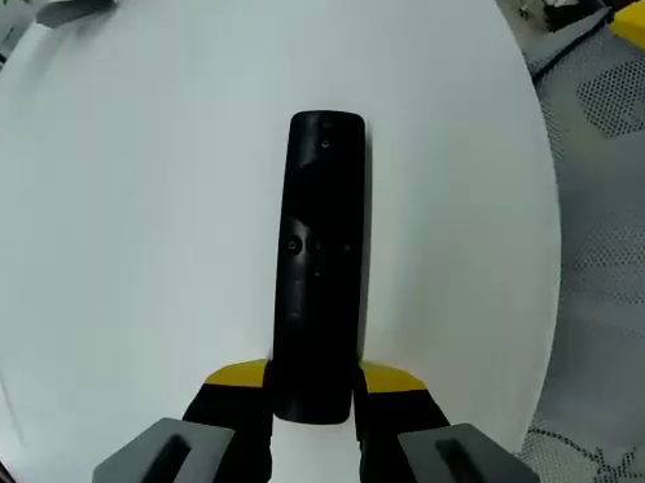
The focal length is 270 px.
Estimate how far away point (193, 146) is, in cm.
14.3
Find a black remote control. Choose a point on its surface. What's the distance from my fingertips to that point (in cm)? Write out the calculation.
Where the fingertips would meet: at (313, 330), depth ≈ 12.4 cm
Black remote control: at (311, 372), depth ≈ 10.2 cm
Forward = object depth - fingertip depth = 10.2 - 12.4 = -2.2 cm
Right of the fingertips ≈ -0.1 cm
Down from the fingertips ≈ 1.0 cm
Distance = sqrt(forward^2 + right^2 + down^2) = sqrt((-2.2)^2 + (-0.1)^2 + 1.0^2) = 2.4 cm
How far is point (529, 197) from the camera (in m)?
0.131
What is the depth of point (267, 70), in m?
0.149
